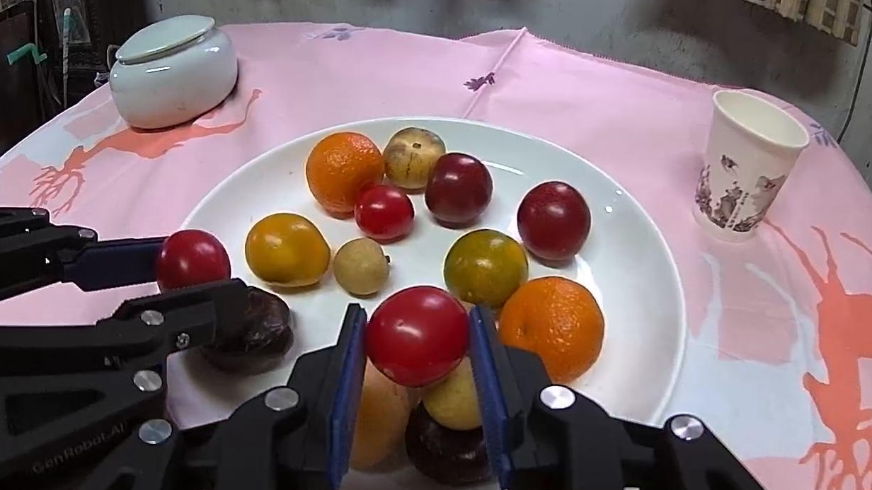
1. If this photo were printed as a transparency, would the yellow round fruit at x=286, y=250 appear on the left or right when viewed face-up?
left
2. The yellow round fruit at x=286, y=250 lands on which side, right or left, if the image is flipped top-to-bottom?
left
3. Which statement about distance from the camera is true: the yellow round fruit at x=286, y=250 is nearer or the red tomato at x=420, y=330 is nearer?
the red tomato is nearer
